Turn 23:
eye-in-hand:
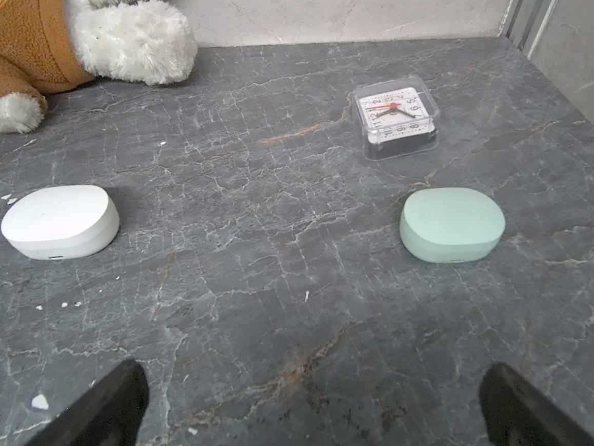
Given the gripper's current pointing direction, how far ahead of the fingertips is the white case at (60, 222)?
4.4 inches
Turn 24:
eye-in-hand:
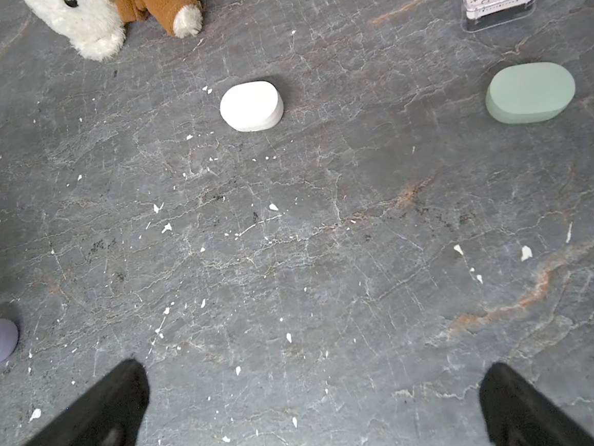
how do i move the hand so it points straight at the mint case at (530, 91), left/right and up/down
Right: 6.7 inches / up: 1.0 inches
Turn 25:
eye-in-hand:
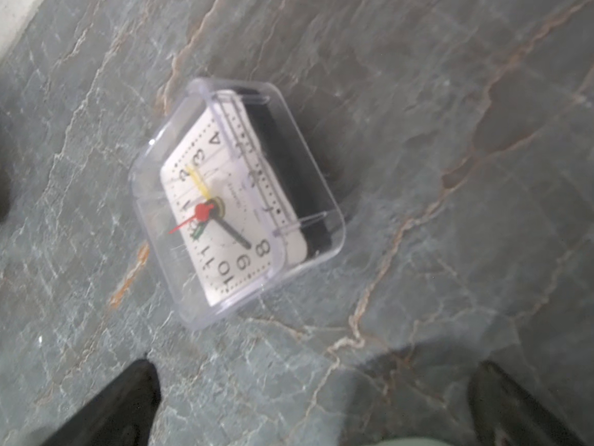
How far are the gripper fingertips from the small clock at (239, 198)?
2.0 inches
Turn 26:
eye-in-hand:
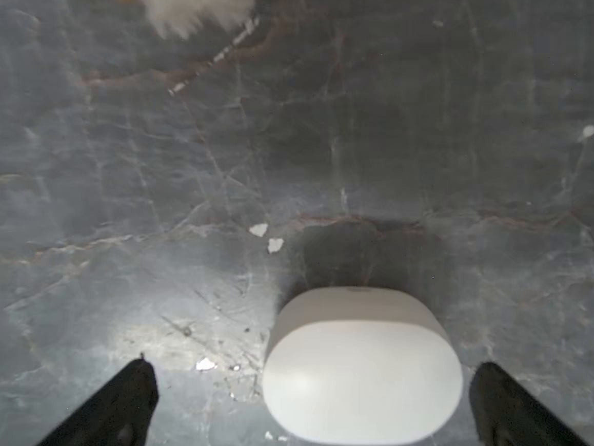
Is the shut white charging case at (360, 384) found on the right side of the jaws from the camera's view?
Yes
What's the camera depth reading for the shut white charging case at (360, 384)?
4.0 inches
